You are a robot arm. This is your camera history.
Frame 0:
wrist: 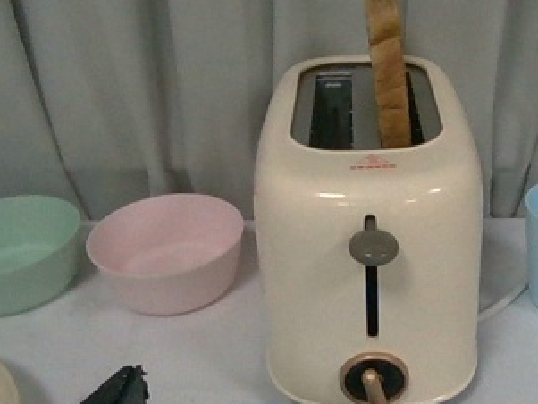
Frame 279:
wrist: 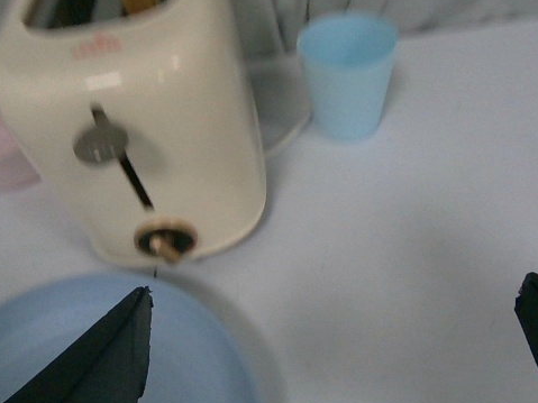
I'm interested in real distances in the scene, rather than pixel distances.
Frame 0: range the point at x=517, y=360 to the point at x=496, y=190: 7.2 inches
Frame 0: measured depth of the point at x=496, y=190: 23.7 inches
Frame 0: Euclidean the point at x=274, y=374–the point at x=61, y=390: 5.8 inches
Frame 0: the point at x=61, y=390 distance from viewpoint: 19.0 inches
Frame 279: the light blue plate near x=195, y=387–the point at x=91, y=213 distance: 4.9 inches
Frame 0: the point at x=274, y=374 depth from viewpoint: 17.3 inches
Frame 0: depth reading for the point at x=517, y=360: 18.3 inches
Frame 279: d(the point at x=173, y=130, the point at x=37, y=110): 2.6 inches
